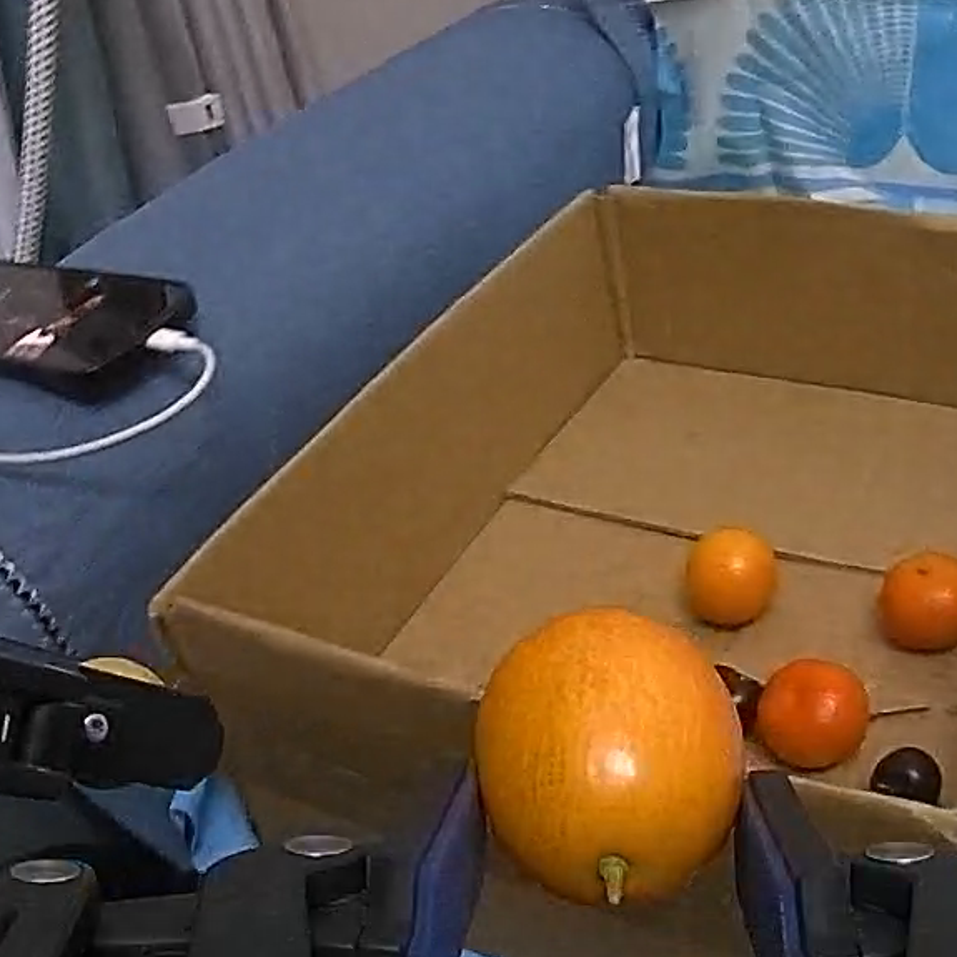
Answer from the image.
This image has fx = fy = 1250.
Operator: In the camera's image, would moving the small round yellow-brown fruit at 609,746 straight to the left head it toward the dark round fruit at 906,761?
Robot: No.
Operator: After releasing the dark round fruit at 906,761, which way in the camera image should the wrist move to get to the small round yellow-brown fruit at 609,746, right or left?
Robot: Left.
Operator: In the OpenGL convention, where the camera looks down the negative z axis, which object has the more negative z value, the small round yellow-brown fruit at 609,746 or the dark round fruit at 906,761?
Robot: The dark round fruit.
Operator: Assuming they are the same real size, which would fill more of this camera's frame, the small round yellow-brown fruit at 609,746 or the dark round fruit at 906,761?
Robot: The small round yellow-brown fruit.
